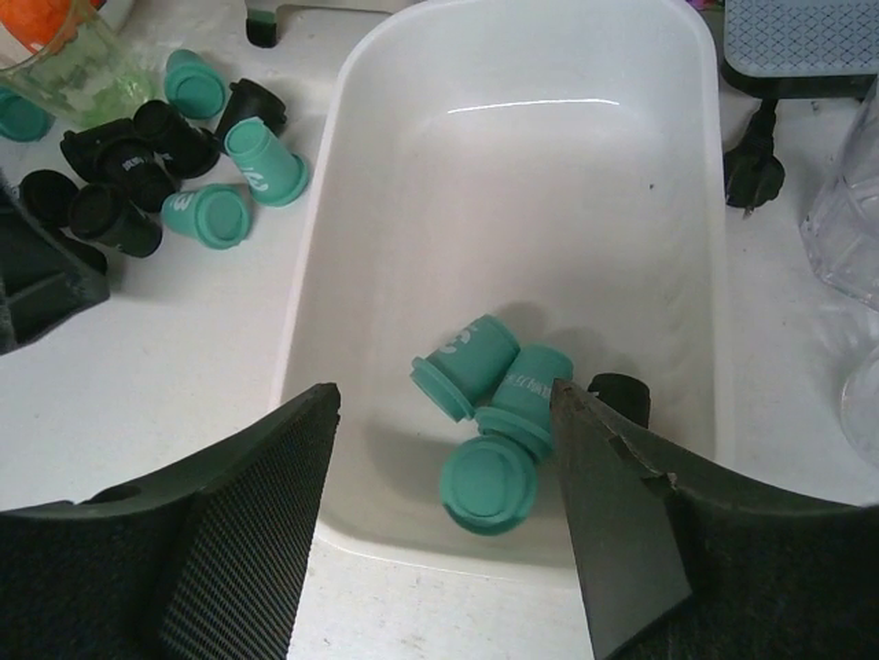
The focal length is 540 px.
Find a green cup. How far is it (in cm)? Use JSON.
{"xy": [459, 374], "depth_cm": 22.6}
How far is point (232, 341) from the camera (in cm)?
29.5
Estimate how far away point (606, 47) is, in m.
0.253
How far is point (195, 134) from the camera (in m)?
0.323
